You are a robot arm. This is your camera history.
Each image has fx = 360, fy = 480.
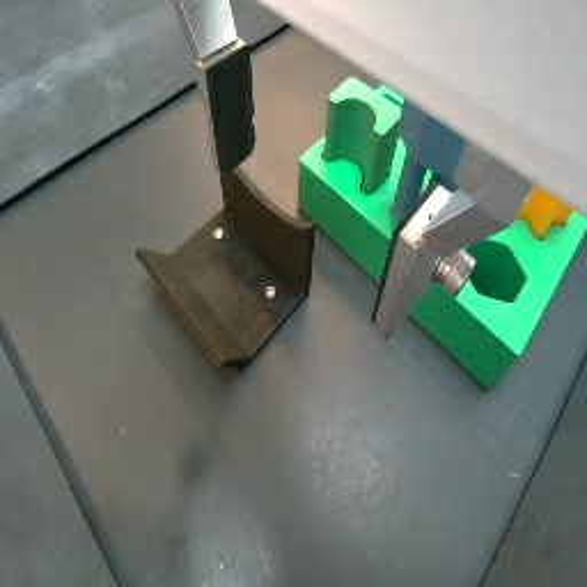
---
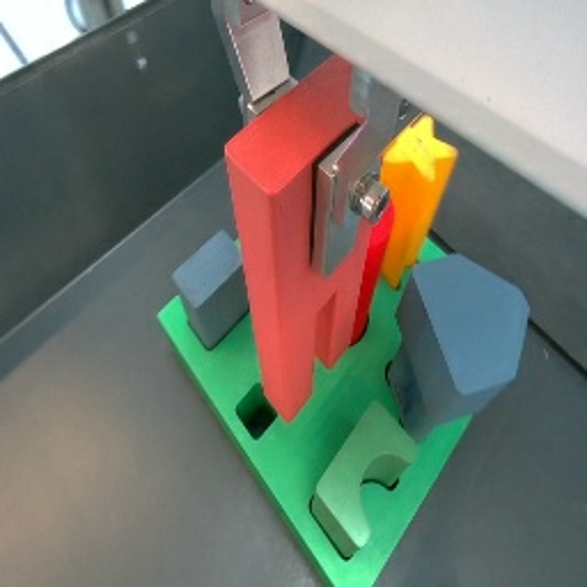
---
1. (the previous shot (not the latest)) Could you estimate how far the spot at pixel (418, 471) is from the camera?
0.28 metres
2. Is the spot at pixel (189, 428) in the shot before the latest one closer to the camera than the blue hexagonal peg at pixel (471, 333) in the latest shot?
no
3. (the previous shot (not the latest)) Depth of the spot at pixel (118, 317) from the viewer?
0.33 metres
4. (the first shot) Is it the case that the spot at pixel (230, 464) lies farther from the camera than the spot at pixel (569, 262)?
no
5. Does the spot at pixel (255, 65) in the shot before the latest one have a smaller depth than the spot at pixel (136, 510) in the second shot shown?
no
